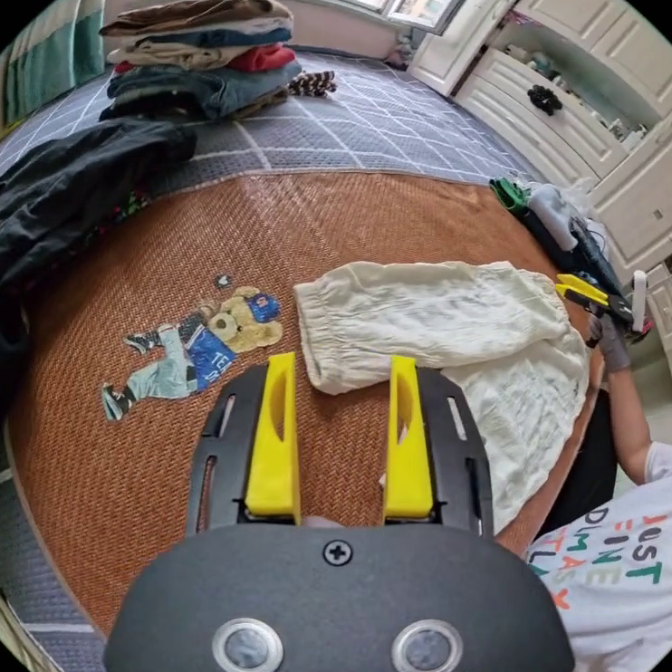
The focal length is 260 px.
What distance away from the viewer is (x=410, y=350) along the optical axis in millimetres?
331

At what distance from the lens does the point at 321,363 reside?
29.2 cm

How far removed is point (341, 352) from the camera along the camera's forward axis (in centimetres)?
30.9

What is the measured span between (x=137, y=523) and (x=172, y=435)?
105 mm

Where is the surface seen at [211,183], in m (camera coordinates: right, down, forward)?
(-0.212, -0.264, 0.366)

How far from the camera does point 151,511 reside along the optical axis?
17.2 cm

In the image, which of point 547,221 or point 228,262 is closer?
point 228,262

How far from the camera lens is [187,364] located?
0.248m

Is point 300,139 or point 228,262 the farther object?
point 300,139

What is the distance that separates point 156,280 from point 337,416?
281mm

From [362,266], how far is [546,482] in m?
0.533

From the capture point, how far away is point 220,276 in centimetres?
30.5

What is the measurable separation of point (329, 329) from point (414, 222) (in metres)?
0.349

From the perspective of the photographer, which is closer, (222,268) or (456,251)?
(222,268)

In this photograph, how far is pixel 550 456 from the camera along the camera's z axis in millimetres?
352

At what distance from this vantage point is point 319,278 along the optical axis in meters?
0.349

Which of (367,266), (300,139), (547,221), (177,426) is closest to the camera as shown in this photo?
(177,426)

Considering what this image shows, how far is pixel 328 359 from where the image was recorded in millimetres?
299

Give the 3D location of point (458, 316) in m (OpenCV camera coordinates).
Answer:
(0.206, -0.035, 0.400)

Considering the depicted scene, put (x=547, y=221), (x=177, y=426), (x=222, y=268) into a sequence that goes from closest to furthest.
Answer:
(x=177, y=426) < (x=222, y=268) < (x=547, y=221)

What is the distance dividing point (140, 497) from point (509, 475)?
48.5cm

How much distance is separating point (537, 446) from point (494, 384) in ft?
0.541

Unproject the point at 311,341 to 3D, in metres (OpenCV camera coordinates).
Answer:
(-0.030, 0.007, 0.304)
